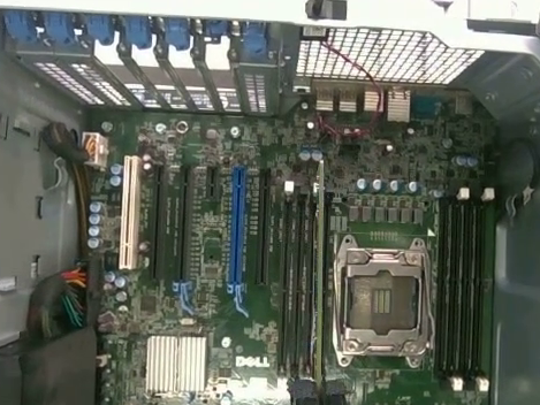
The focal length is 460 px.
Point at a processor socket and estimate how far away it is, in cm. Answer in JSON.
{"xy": [383, 319], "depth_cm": 35.7}
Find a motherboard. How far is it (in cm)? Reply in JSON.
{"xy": [287, 249], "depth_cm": 35.7}
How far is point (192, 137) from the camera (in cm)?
35.8
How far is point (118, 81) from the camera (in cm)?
29.1
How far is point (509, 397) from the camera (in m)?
0.338
